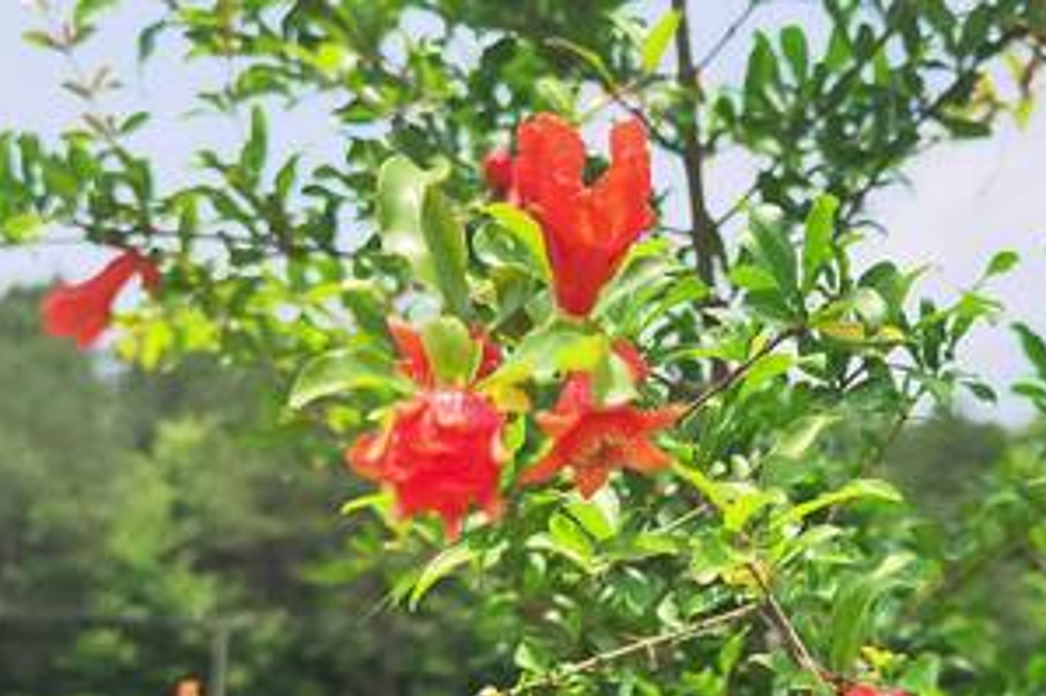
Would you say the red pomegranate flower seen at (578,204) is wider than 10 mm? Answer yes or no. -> Yes.
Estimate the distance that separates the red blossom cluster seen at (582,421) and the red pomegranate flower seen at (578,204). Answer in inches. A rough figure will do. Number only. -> 2
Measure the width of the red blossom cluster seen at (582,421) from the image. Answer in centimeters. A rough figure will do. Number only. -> 8
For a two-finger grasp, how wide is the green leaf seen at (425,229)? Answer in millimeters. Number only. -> 21
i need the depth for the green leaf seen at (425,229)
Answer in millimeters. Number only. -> 577
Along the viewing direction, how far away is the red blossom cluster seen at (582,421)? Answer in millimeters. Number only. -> 581
